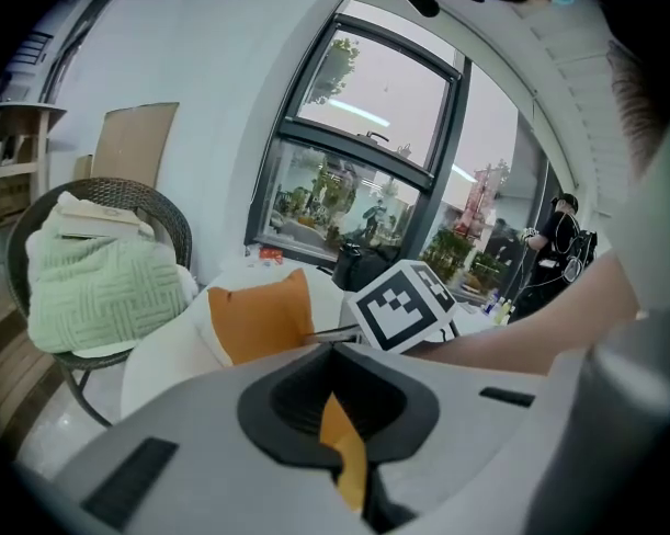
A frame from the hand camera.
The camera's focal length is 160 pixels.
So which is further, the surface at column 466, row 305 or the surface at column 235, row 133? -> the surface at column 466, row 305
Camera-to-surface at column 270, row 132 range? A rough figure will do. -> Estimated at 24 in.
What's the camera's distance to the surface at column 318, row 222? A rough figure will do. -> Roughly 37 in from the viewpoint.
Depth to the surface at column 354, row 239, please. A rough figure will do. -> Depth: 39 in.
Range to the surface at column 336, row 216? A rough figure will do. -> Its depth is about 37 in.
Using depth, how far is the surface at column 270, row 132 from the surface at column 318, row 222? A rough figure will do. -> Roughly 21 in.
